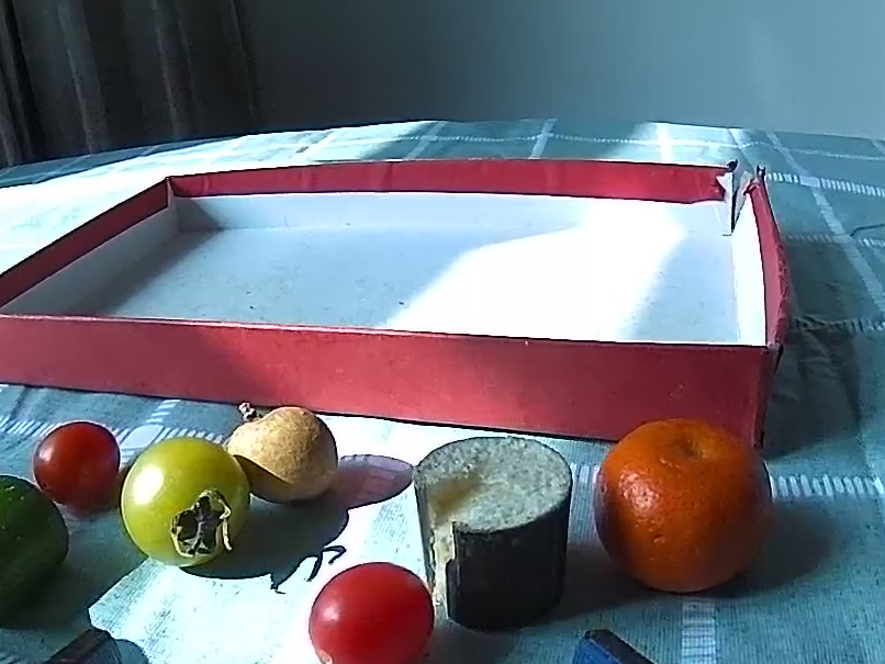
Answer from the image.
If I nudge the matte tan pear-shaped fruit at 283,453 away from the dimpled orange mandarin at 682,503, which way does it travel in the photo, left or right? Left.
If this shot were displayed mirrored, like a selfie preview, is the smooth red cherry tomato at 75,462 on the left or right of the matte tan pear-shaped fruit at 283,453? Right.
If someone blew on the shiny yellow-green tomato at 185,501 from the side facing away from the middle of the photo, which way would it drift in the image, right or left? Right.
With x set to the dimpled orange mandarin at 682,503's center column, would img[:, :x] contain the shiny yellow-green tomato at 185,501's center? Yes.
